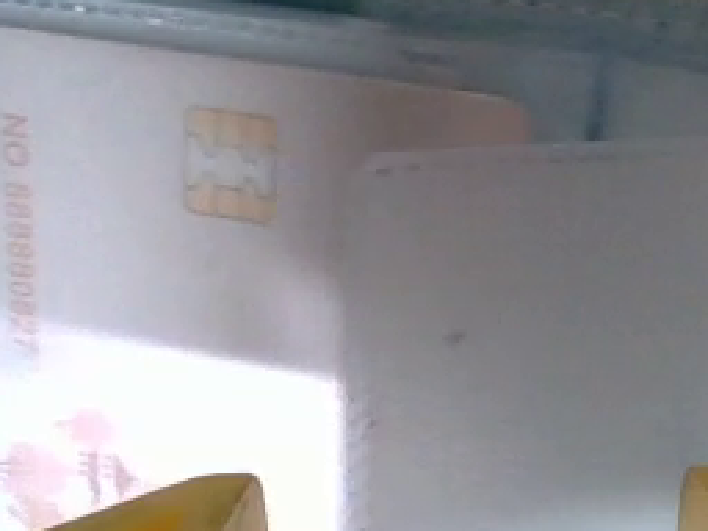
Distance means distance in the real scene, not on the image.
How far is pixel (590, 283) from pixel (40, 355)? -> 6.1cm
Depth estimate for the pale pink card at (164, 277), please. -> 11.6cm
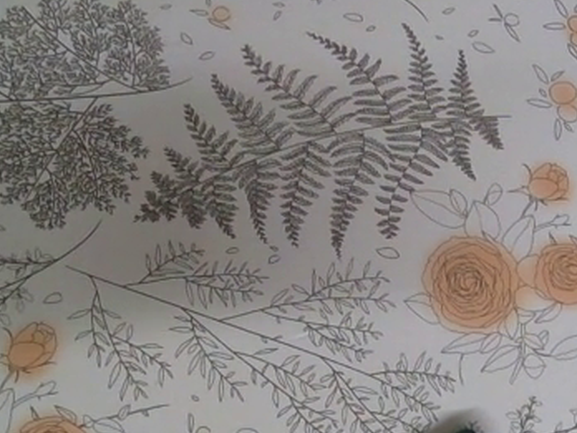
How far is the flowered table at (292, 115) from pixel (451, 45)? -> 8.0cm
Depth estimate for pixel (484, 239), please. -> 26.5cm
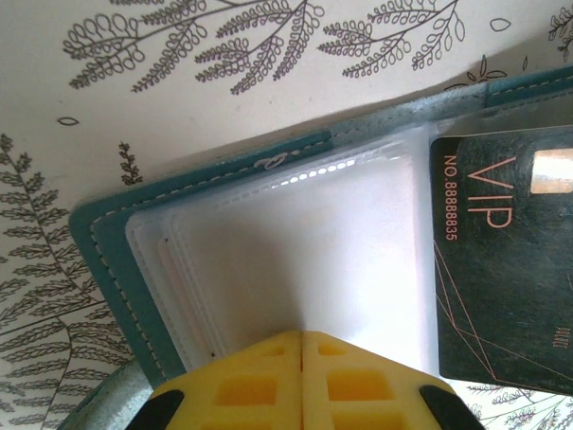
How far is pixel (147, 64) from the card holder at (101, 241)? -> 3.7cm
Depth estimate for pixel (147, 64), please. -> 7.0cm
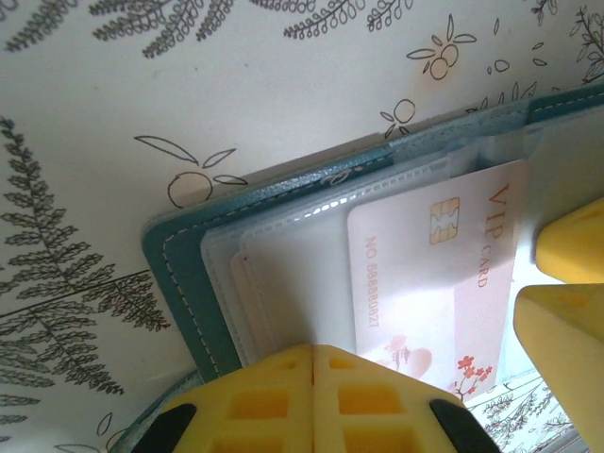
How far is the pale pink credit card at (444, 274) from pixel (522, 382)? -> 11.1cm
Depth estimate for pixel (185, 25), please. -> 6.3cm
